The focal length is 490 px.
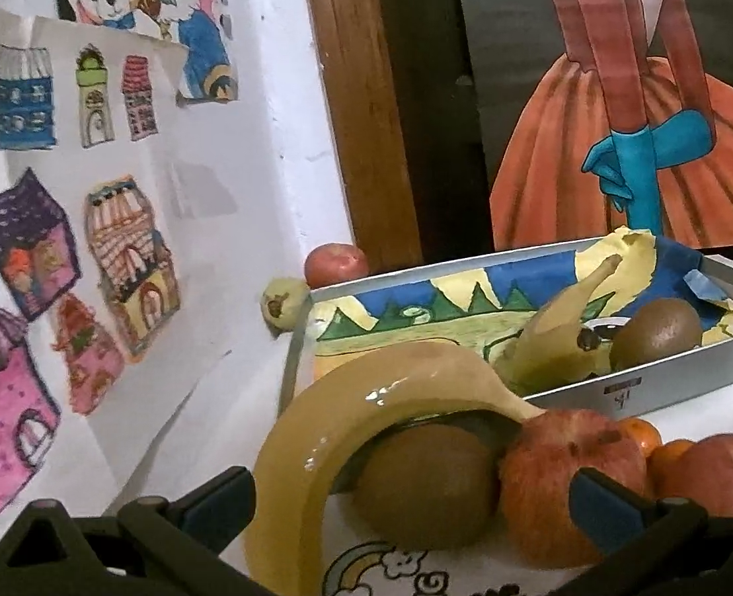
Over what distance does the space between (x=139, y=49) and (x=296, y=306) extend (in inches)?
10.56

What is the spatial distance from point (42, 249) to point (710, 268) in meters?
0.473

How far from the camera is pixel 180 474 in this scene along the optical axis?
284mm

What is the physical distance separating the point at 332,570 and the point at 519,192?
67.9 cm

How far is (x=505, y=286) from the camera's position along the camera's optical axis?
1.512ft

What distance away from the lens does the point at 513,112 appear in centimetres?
70.4

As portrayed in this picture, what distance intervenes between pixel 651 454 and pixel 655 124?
686 millimetres

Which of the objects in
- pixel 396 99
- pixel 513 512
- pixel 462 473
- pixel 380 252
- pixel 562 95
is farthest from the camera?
pixel 562 95

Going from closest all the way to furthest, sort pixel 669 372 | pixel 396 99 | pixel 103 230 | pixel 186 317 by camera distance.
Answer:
1. pixel 669 372
2. pixel 103 230
3. pixel 186 317
4. pixel 396 99

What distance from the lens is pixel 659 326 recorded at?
0.783 feet

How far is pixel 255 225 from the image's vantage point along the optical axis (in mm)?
477

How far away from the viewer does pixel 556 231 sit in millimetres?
766

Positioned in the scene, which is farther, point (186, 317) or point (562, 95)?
point (562, 95)

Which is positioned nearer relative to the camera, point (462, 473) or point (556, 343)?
point (462, 473)

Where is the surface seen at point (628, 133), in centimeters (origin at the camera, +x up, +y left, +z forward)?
(28.0, -41.6, 68.4)

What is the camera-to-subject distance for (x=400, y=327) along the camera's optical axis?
434 millimetres

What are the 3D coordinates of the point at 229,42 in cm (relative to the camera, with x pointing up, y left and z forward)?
(26.3, 14.3, 43.8)

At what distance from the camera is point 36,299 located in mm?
194

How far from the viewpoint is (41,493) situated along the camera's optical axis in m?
0.173

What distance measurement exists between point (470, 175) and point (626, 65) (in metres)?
0.327

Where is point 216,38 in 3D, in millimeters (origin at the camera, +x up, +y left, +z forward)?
(252, 147, 409)

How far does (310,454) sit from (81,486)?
11.9cm

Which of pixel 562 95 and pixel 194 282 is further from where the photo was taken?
pixel 562 95
